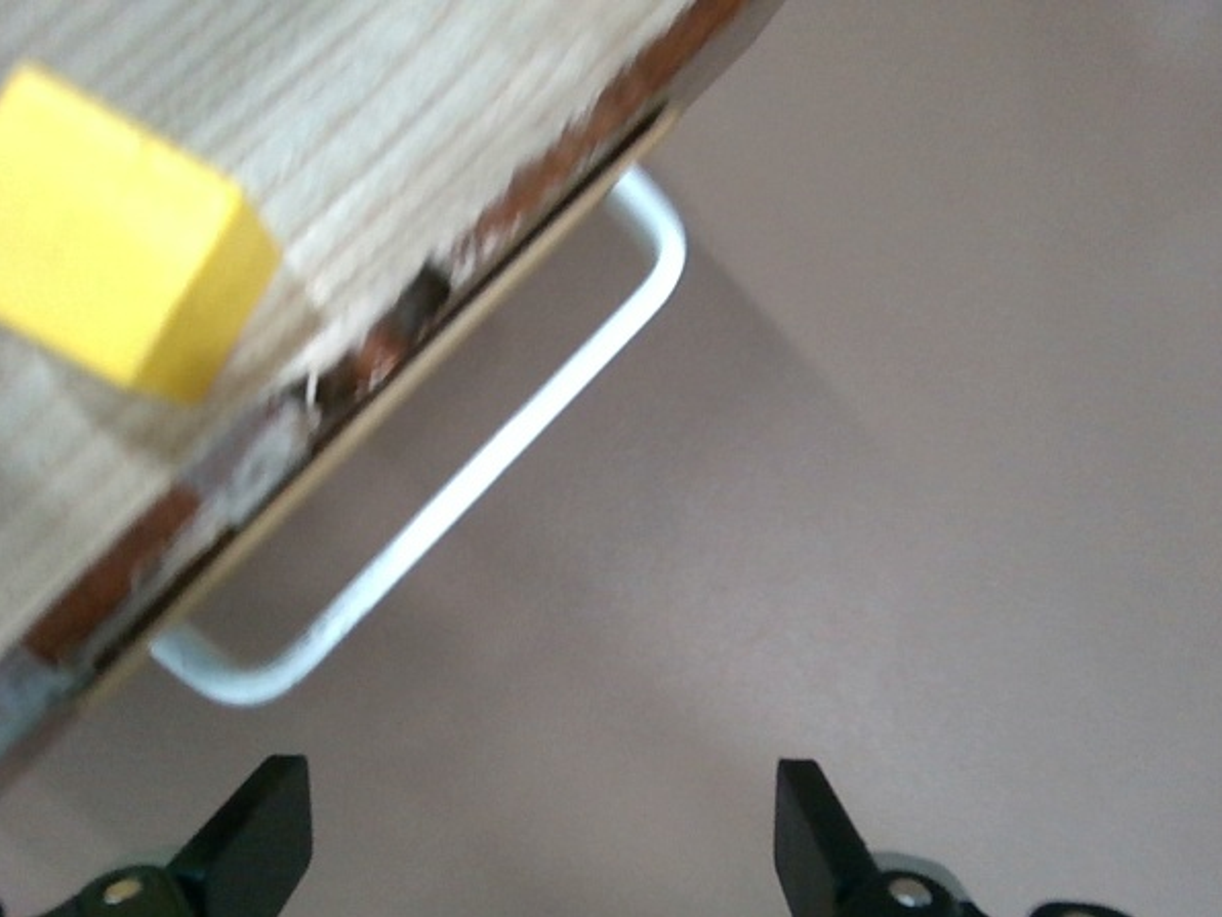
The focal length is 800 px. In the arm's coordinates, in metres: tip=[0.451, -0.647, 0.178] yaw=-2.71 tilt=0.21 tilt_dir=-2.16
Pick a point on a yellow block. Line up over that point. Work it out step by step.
Yellow block: pixel (97, 257)
Spot straight below the gripper: (496, 655)
Error right in the picture ~ -0.089 m
Error up in the picture ~ 0.113 m
Picture right, in the arm's axes = (cos(yaw), sin(yaw)) = (cos(-2.71), sin(-2.71)) = (-0.908, -0.418)
Picture up, in the arm's axes = (-sin(yaw), cos(yaw)) = (0.418, -0.908)
Move = error right * picture right + error up * picture up = -0.089 * (-0.908, -0.418) + 0.113 * (0.418, -0.908) = (0.128, -0.065) m
New position = tip + move = (0.451, -0.647) + (0.128, -0.065) = (0.579, -0.712) m
Length of the move = sqrt(0.128**2 + (-0.065)**2) = 0.144 m
Already lined up (within 0.02 m)? 0.144 >= 0.02, so no
